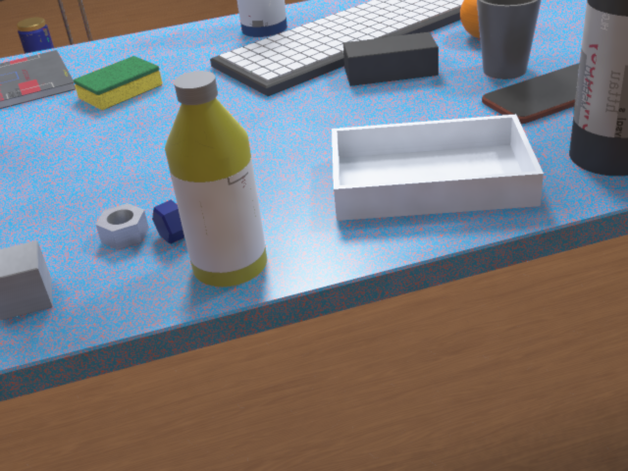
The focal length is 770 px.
(1) Work out how far the sponge near column 118, row 82 is from the cube near column 24, row 281.
Solution: About 0.387 meters
(2) what is distance of the cube near column 24, row 281 to the camera
Solution: About 0.602 meters
(3) I need to know if pixel column 17, row 407 is closer than 3 meters to the camera. (Y/N)
Solution: Y
(4) If I drew a straight line from the box near column 391, row 59 to the nut near column 122, row 226, how long would it be?
Solution: About 0.396 meters
